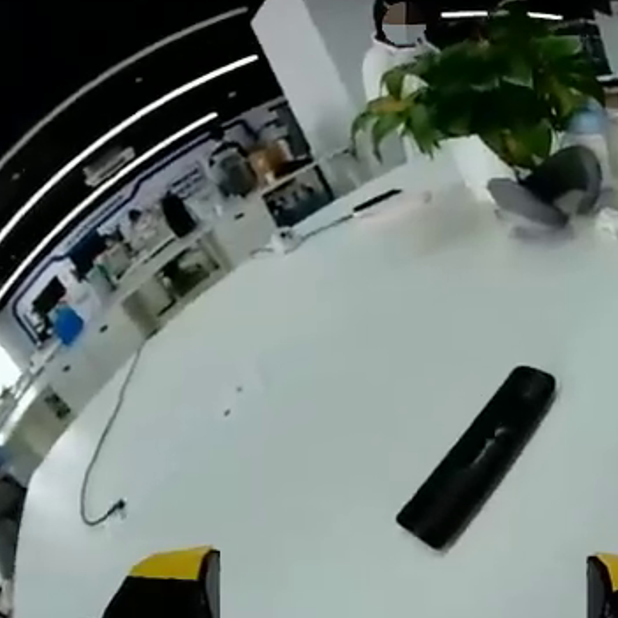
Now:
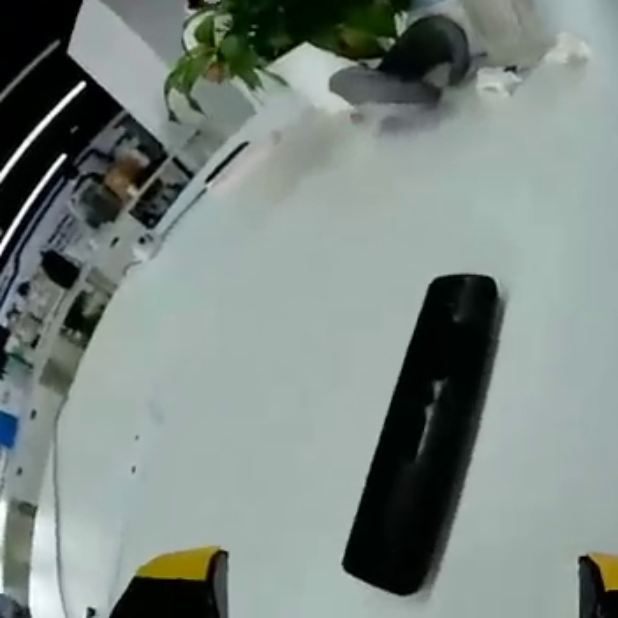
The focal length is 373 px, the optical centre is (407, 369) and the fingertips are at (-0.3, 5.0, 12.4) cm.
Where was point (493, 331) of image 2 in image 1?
[544, 409]
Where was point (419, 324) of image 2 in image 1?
[499, 391]
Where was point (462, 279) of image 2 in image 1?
[534, 372]
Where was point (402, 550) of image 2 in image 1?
[443, 518]
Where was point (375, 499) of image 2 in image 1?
[435, 482]
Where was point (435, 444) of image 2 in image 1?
[486, 462]
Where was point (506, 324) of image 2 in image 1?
[554, 408]
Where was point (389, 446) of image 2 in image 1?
[456, 455]
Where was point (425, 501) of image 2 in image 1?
[468, 493]
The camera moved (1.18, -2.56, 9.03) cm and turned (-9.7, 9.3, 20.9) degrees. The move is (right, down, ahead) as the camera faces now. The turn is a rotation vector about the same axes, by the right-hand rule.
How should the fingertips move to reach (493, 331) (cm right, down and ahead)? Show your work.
Same point in image 1: (544, 409)
Lens distortion: small
Without the rotation = (544, 409) rotated by (9.7, -9.3, -20.9) degrees = (474, 308)
Parallax in y = 308 − 331 = -23 px
Pixels from centre = 308 − 369 = -61 px
Depth = (focal length × move down − pixels from centre × move ahead) ÷ parallax = (373 × (-2.56) − (-61) × 9.03) ÷ (-23) = (-954.88 − (-550.83)) ÷ (-23) = -404.05 ÷ (-23) = 17.6 cm
Right of the camera = (x − centre x) × depth ÷ focal length = (493 − 407) × 17.6 ÷ 373 = 4.1 cm
Down from the camera = (y − centre y) × depth ÷ focal length = (331 − 369) × 17.6 ÷ 373 = -1.8 cm
From the fingertips = (right, down, depth) − fingertips = (4.1, -1.8, 17.6) − (-0.3, 5.0, 12.4) = (4.4, -6.8, 5.2) cm
Between the fingers? no
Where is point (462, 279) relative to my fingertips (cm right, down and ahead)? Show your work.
Same point in image 1: (534, 372)
Lens distortion: small
Without the rotation = (534, 372) rotated by (9.7, -9.3, -20.9) degrees = (454, 276)
Parallax in x = 454 − 462 = -8 px, too small to triangulate
Depth ≈ 18.1 cm
Right of the camera = (x − centre x) × depth ÷ focal length = (462 − 407) × 18.1 ÷ 373 = 2.7 cm
Down from the camera = (y − centre y) × depth ÷ focal length = (279 − 369) × 18.1 ÷ 373 = -4.4 cm
From the fingertips = (right, down, depth) − fingertips = (2.7, -4.4, 18.1) − (-0.3, 5.0, 12.4) = (3.0, -9.4, 5.7) cm
Between the fingers? no
